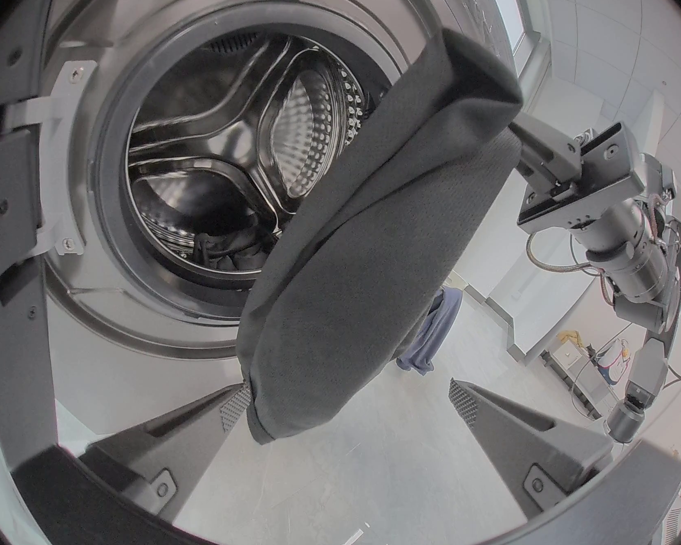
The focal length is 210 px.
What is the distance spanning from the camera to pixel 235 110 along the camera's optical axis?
0.967 feet

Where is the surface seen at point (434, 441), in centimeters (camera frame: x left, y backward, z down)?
(-29.0, -50.9, 52.6)

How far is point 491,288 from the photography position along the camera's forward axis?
6.553 ft

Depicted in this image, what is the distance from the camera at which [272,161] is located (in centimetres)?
41.5

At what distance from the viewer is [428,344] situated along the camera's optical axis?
623 mm

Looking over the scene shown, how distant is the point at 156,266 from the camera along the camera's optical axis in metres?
0.163

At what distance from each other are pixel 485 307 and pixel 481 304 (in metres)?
0.064

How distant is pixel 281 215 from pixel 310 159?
0.518 ft

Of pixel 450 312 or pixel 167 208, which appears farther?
pixel 450 312

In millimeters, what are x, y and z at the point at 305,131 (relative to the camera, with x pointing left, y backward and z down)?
(81, -425, -320)

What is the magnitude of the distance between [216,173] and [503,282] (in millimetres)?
2673

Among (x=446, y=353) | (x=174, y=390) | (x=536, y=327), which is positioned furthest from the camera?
(x=536, y=327)

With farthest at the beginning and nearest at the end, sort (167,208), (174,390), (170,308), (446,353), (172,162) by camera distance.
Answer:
1. (446,353)
2. (167,208)
3. (172,162)
4. (174,390)
5. (170,308)

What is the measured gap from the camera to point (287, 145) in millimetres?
419

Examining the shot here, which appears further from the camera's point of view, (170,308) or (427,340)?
(427,340)

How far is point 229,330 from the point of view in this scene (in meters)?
0.262

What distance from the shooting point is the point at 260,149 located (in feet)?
1.230

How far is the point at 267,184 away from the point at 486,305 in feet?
8.590

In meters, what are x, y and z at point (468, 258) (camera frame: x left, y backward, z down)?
(-1.417, -2.120, -0.165)

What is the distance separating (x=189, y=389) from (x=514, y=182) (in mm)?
2703

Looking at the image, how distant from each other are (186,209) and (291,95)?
1.059 ft

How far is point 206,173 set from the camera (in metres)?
0.353

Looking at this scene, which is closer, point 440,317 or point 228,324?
point 228,324
